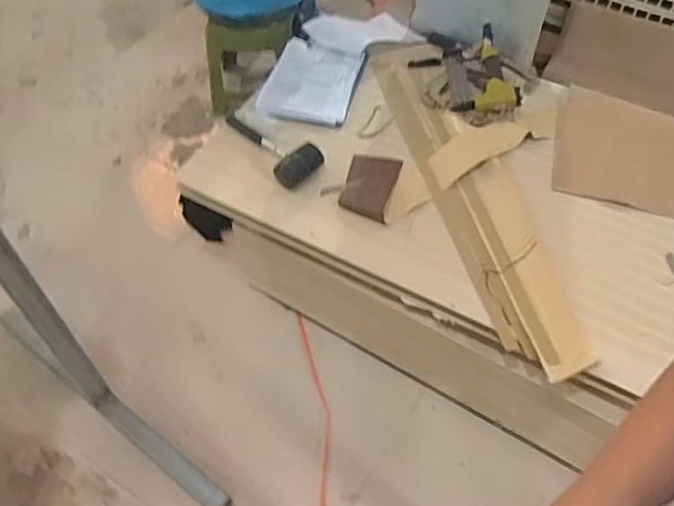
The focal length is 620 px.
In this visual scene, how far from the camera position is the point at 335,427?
4.714 feet

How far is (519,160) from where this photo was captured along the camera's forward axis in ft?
4.673

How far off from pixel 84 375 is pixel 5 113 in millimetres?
1201

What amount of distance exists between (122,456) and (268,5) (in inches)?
49.50

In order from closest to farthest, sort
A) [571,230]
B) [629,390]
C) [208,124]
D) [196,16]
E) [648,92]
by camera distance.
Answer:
[629,390] < [571,230] < [648,92] < [208,124] < [196,16]

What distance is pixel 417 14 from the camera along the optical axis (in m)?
1.721

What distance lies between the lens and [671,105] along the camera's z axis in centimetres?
181.3

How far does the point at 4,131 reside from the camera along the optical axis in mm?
2031

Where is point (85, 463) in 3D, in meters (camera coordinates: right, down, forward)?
(-0.569, 0.474, 1.388)

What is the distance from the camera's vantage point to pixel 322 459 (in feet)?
4.575

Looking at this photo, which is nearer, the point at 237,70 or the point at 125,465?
the point at 125,465

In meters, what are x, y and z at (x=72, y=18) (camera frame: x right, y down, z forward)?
(-1.028, -0.911, 2.374)

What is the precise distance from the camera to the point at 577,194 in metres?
1.368

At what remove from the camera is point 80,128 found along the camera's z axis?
80.76 inches

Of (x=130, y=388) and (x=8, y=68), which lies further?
(x=8, y=68)

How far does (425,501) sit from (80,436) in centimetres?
80.1

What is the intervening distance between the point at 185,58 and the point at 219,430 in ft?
4.705

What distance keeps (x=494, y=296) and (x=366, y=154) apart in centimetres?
46.2

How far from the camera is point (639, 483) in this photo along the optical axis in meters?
0.412

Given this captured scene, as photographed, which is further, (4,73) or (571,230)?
(4,73)

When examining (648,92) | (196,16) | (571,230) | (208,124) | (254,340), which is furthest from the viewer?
(196,16)

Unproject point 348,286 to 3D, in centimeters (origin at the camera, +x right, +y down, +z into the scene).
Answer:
(2.5, 7.3, 134.1)

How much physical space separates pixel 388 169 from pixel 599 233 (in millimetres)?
474
